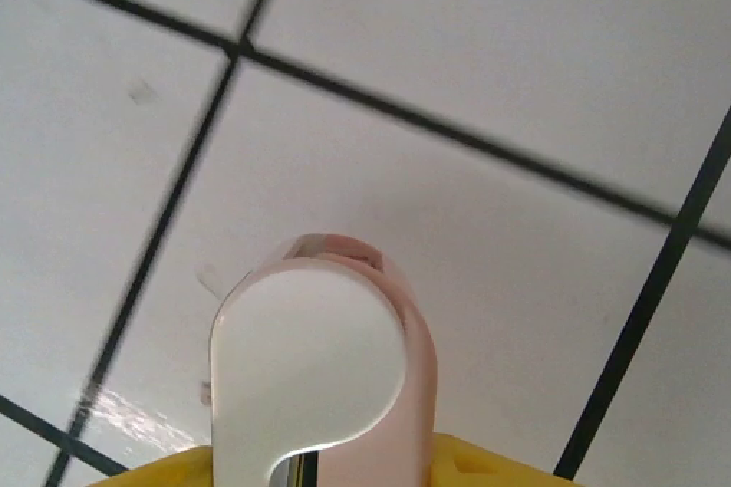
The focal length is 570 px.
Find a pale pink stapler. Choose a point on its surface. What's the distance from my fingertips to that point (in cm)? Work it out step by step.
Where the fingertips would meet: pixel (316, 472), depth ≈ 9.3 cm
Pale pink stapler: pixel (322, 351), depth ≈ 6.9 cm
Ahead = object depth - fingertip depth = 6.9 - 9.3 = -2.4 cm
Right of the fingertips ≈ 0.0 cm
Down from the fingertips ≈ -2.4 cm
Distance = √(ahead² + right² + down²) = √((-2.4)² + 0.0² + (-2.4)²) = 3.4 cm
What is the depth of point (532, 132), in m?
0.116
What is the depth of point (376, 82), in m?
0.122
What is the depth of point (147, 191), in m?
0.131
